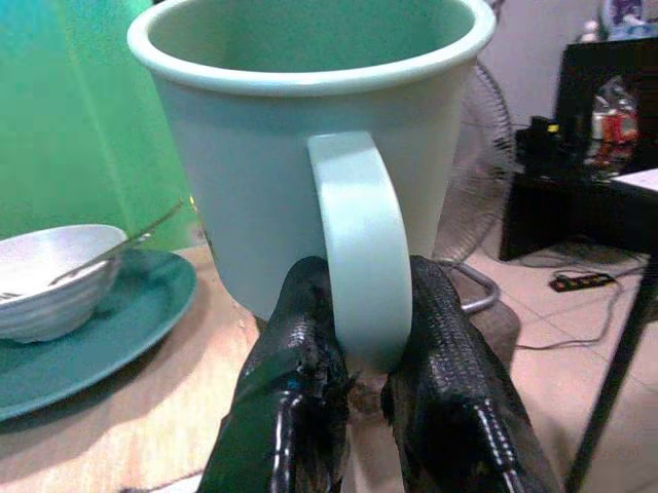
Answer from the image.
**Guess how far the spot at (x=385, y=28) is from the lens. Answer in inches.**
The depth is 5.2 in.

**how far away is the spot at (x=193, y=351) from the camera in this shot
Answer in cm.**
Close to 30.3 cm.

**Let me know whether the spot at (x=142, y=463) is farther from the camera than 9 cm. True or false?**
true

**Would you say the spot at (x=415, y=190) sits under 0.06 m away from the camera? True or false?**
false

